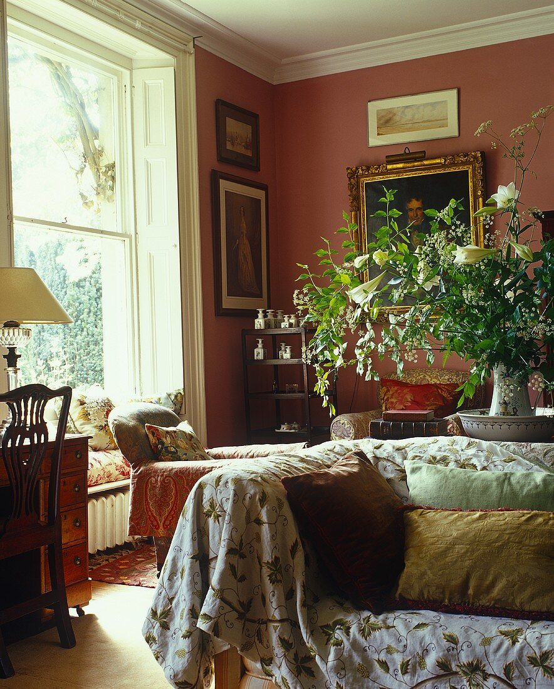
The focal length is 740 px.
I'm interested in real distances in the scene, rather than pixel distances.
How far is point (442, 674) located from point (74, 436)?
2205mm

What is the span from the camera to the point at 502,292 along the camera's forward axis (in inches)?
95.1

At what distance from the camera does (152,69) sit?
17.2ft

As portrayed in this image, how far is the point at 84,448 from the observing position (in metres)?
3.58

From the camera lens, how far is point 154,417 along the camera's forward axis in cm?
397

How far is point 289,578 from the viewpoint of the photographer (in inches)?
83.5

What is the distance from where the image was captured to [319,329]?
2.55m

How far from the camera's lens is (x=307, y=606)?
210 cm

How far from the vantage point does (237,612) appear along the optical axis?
2.06m

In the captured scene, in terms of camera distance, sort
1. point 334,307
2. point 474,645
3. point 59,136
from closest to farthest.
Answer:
point 474,645 → point 334,307 → point 59,136

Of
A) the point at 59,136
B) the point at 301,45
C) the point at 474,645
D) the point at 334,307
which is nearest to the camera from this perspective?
the point at 474,645

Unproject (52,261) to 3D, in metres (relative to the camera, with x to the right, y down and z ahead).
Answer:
(-1.43, -0.53, 4.74)

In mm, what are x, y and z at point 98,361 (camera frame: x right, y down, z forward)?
(-1224, 114, 5062)

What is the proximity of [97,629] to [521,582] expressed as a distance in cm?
208

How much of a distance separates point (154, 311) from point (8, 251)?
58.9 inches

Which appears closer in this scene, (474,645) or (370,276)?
(474,645)

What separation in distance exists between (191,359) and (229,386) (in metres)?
0.57

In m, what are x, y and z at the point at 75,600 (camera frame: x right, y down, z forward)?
(-0.95, 1.20, 3.48)

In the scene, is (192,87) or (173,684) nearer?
(173,684)

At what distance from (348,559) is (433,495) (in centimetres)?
44

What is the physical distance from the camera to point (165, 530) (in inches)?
143

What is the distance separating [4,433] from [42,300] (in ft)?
2.23
